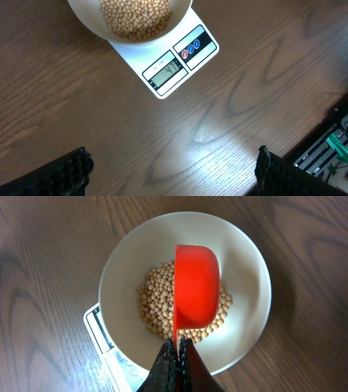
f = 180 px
The small white rectangular scale at pixel x=128, y=52 lies roughly 253 millimetres from the fingertips.
